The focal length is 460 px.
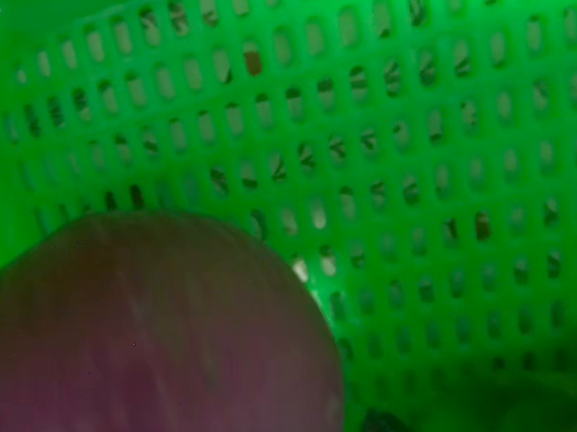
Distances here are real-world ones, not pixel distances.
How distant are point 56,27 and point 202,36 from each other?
3.3 cm

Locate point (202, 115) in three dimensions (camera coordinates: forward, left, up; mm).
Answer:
(101, 19, 21)

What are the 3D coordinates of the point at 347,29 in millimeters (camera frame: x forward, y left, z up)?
(100, -11, 36)

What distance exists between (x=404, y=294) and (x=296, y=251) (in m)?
0.027

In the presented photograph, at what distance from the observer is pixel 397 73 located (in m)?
0.104

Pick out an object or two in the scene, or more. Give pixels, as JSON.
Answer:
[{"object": "purple onion", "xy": [120, 393]}]

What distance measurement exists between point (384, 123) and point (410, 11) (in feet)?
0.070

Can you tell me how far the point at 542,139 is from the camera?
0.372 ft

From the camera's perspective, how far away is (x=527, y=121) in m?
0.112

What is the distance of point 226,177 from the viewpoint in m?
0.107

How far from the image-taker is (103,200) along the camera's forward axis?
0.104 metres

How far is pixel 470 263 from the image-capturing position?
12.2 centimetres

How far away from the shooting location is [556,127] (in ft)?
0.370

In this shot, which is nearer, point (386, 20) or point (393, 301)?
point (386, 20)

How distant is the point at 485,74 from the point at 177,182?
0.068m

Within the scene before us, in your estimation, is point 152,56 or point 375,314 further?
point 375,314

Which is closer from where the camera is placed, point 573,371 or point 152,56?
point 152,56

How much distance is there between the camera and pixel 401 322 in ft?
0.411
